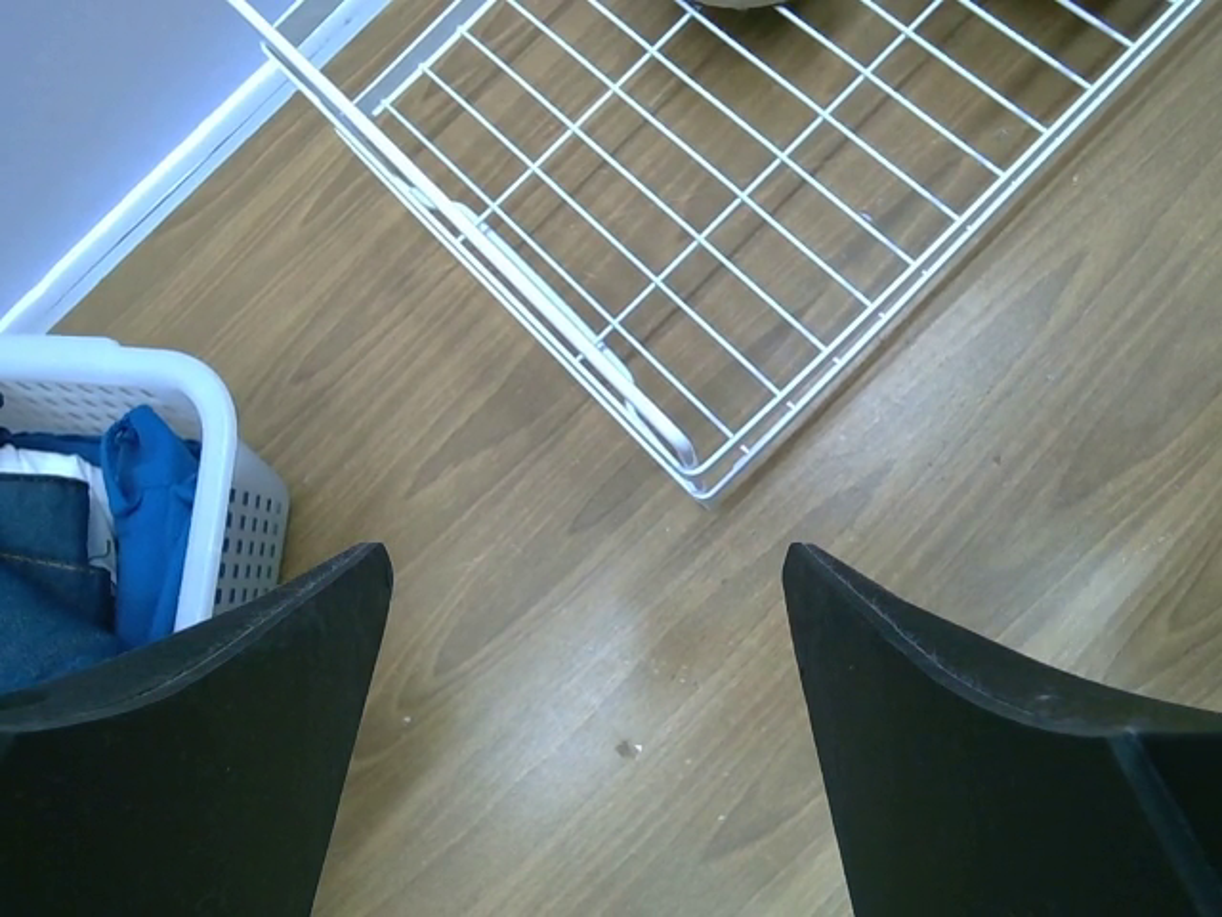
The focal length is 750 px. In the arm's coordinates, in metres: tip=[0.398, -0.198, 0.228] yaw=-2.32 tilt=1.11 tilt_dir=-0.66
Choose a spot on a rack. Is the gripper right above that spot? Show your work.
Rack: at (707, 199)
Where the gripper would land: (681, 608)
Gap right in the image ≈ 0.020 m
Gap up in the image ≈ 0.204 m
Image right, in the arm's axes = (cos(yaw), sin(yaw)) = (cos(-2.32), sin(-2.32)) = (-0.681, -0.732)
Image up, in the arm's axes = (-sin(yaw), cos(yaw)) = (0.732, -0.681)
Move = gap right × image right + gap up × image up = 0.020 × (-0.681, -0.732) + 0.204 × (0.732, -0.681) = (0.136, -0.154) m
Goal = tip + move = (0.398, -0.198) + (0.136, -0.154) = (0.534, -0.352) m
Length of the move = √(0.136² + (-0.154)²) = 0.205 m
Lined up (within 0.02 m)? 0.205 ≥ 0.02, so no
